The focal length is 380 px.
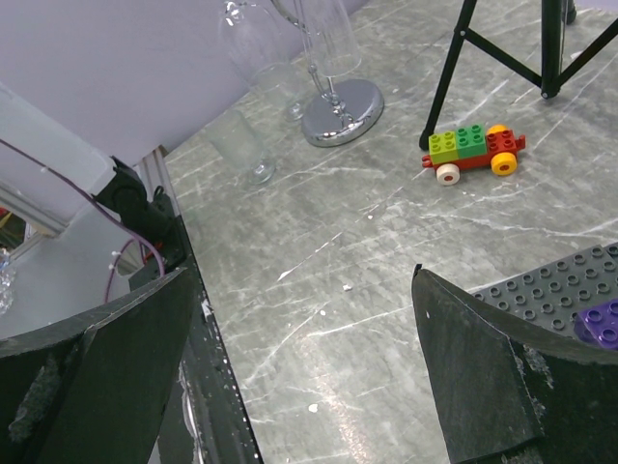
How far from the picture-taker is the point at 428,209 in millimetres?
477

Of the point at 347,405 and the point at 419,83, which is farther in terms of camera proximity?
the point at 419,83

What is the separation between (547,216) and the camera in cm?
40.6

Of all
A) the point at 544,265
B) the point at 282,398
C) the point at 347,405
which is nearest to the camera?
the point at 544,265

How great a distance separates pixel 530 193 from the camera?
42.8 cm

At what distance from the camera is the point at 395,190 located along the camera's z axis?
51.6 centimetres

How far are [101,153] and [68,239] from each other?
38.5 centimetres

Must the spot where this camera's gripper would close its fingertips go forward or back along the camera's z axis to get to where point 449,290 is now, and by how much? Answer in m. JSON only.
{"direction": "back", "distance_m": 0.033}

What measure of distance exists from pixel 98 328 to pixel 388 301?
0.37m

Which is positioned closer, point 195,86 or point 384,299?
point 384,299

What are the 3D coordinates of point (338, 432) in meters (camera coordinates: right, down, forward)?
(0.022, 0.201, 0.374)

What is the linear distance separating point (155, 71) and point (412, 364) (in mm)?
764

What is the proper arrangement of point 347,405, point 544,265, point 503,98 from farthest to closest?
point 503,98
point 347,405
point 544,265

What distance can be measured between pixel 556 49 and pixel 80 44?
79.0 centimetres

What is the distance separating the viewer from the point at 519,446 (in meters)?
0.07

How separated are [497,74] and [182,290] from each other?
580 mm

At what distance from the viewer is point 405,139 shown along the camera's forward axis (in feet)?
1.84

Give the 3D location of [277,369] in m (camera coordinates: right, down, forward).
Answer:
(-0.045, 0.163, 0.442)

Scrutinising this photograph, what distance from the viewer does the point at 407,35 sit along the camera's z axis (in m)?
0.72

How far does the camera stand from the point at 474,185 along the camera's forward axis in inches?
18.39

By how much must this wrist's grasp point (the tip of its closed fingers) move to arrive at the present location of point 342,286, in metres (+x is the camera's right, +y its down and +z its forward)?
(0.037, 0.051, 0.318)

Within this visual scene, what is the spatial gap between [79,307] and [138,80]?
471mm

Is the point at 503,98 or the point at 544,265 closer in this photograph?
the point at 544,265

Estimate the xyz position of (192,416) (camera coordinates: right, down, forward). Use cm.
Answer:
(-14.8, 22.3, 45.2)

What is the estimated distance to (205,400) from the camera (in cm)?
45.8

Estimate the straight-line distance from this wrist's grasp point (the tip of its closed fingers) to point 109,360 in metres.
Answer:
0.07

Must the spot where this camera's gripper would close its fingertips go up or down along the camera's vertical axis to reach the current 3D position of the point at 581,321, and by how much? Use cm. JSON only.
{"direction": "down", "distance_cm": 5.2}
